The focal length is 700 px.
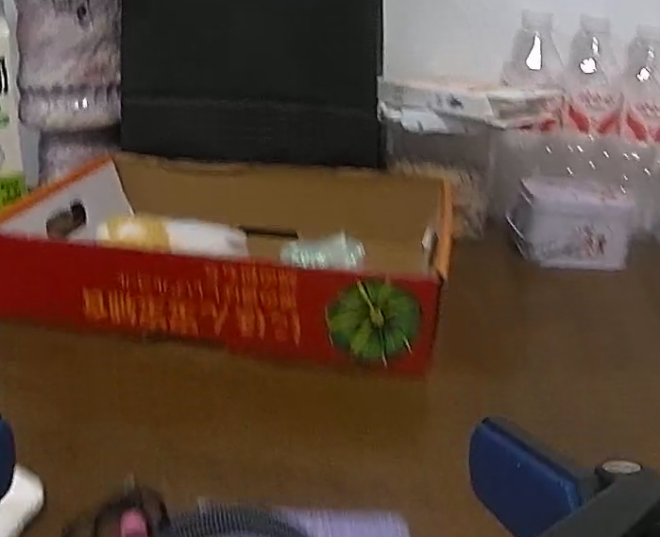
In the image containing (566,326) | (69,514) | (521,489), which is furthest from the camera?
(566,326)

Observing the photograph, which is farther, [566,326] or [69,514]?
[566,326]

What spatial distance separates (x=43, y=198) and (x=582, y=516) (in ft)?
1.803

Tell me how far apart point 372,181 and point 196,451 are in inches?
13.33

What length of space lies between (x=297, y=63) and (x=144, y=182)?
0.191 metres

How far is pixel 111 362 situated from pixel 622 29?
23.65 inches

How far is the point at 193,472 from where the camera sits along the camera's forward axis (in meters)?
0.351

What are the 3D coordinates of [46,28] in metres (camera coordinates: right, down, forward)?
(-0.278, -0.240, 0.631)

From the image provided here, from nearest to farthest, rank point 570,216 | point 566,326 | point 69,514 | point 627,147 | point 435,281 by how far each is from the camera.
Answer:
point 69,514 < point 435,281 < point 566,326 < point 570,216 < point 627,147

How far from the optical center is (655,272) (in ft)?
2.047

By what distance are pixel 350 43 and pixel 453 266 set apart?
21.9 centimetres

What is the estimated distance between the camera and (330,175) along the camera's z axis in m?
0.639

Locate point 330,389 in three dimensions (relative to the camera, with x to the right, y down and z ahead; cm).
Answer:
(0.1, 7.5, 43.4)

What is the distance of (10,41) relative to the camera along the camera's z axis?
642 millimetres

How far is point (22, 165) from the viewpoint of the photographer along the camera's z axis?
2.250 feet

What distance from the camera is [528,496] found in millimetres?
108

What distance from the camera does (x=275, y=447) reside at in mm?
375

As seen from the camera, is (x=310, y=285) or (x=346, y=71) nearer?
(x=310, y=285)

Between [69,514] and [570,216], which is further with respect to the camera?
[570,216]

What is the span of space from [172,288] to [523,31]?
0.461 metres

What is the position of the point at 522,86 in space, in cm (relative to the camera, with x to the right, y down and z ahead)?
(19.6, -18.0, 67.2)

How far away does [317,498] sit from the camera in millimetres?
338

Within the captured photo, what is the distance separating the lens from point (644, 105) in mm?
658
